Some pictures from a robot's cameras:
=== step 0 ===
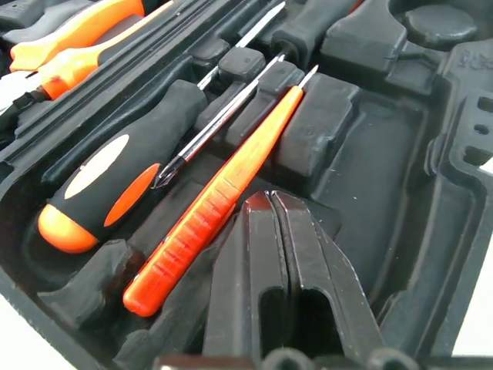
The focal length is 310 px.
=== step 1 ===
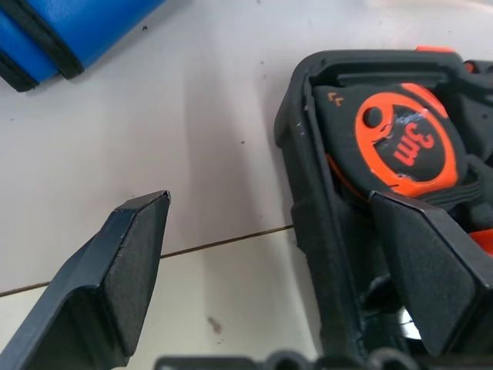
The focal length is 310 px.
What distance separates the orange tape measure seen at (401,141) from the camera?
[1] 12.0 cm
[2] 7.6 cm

[1]

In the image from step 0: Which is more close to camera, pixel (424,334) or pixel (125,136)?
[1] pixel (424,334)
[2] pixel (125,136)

[1]

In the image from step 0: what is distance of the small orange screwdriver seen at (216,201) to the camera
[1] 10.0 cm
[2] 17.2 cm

[1]

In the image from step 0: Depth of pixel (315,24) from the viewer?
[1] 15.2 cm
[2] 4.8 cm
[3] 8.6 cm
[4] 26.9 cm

[1]

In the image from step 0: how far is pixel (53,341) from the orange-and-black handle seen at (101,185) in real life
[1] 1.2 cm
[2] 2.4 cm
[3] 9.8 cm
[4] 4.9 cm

[4]

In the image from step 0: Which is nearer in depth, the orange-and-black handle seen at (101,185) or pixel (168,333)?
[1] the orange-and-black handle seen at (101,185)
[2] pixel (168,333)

[2]

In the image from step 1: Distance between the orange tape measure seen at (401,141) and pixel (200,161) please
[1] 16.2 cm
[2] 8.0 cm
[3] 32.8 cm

[2]

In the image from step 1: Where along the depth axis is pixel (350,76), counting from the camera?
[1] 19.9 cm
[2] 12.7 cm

[2]

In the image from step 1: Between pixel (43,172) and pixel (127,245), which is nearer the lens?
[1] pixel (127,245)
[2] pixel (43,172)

[1]

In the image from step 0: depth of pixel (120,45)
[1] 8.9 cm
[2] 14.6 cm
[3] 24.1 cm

[2]

